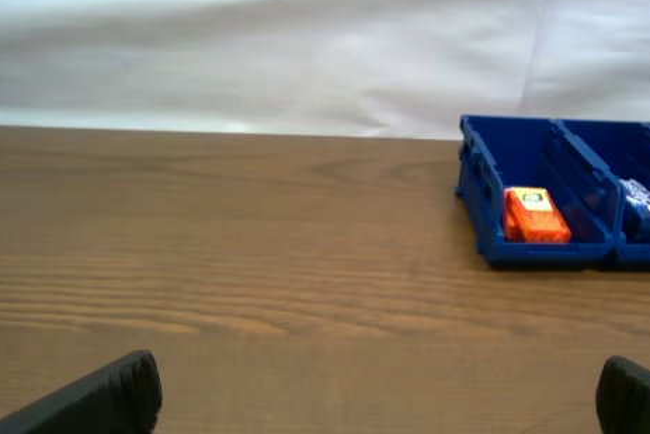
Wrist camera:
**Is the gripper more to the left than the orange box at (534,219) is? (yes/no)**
Yes.

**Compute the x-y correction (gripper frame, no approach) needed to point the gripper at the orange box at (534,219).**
Move 11.8 cm to the right and 9.6 cm down.

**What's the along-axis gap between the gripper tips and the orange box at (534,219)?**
27.1 cm along the approach axis.

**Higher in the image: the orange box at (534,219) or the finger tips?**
The orange box at (534,219) is higher in the image.

